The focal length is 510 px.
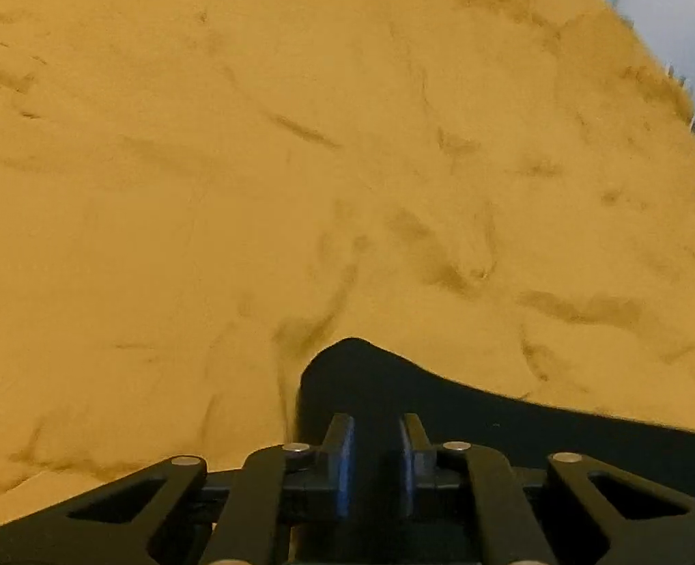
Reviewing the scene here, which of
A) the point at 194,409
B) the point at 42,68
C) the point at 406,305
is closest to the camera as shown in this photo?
the point at 194,409

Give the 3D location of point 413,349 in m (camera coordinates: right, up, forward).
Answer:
(0.034, -0.034, 0.261)

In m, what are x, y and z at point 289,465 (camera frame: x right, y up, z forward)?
(-0.012, -0.037, 0.099)

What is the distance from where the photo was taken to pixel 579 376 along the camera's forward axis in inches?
11.24

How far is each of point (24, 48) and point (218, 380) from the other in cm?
35.7

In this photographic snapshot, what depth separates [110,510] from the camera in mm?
77

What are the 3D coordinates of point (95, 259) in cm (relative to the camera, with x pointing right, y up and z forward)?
(-12.5, 1.3, 23.2)

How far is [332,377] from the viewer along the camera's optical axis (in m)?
0.21

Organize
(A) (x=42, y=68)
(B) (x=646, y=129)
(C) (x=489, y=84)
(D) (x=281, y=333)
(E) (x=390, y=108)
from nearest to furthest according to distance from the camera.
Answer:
(D) (x=281, y=333) < (A) (x=42, y=68) < (E) (x=390, y=108) < (C) (x=489, y=84) < (B) (x=646, y=129)

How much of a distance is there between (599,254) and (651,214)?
17.0 cm

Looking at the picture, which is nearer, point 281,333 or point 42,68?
point 281,333

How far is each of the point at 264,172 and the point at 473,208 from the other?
0.16 meters

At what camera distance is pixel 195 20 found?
1.551ft

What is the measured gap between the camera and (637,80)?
1062 millimetres

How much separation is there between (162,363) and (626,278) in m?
0.36

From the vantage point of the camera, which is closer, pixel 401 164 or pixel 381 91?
pixel 401 164

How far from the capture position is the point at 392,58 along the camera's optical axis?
55.7 centimetres

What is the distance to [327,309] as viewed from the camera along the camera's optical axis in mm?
261

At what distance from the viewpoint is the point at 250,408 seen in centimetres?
20.7

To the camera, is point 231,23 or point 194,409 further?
point 231,23

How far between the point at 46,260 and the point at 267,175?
0.500 feet

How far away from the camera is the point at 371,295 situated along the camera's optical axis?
0.914 feet

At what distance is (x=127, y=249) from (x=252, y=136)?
5.64 inches
